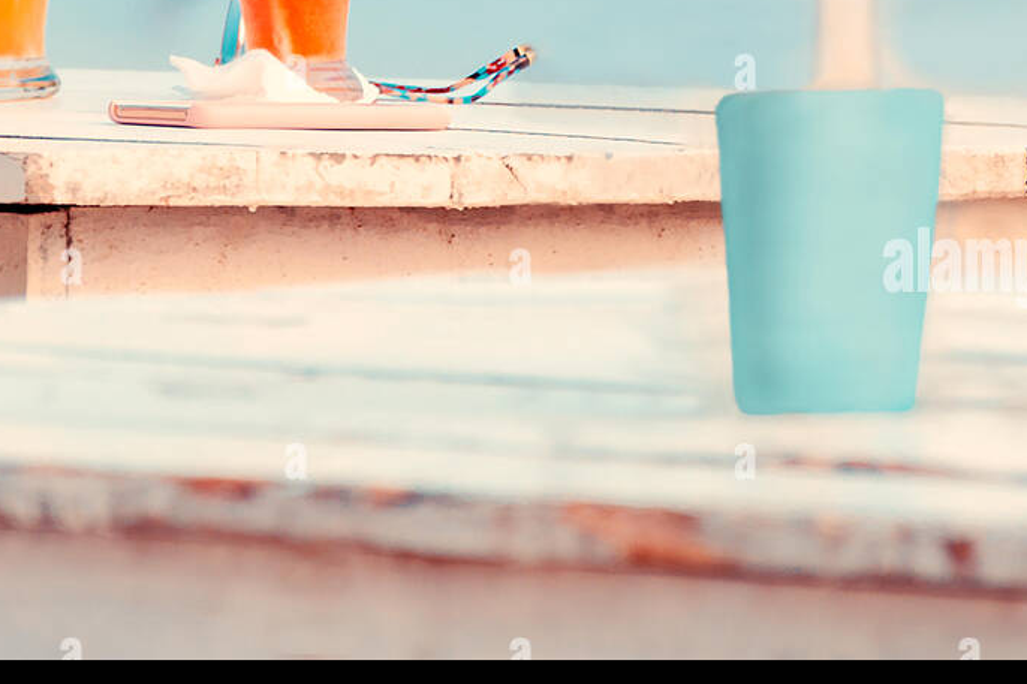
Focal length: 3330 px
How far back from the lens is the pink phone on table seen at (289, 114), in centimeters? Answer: About 140 cm
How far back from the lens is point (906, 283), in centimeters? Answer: About 87 cm
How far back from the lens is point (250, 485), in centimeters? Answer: About 82 cm
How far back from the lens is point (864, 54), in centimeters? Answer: About 86 cm
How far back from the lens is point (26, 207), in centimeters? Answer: About 129 cm
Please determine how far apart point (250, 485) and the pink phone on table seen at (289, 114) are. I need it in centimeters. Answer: About 58 cm
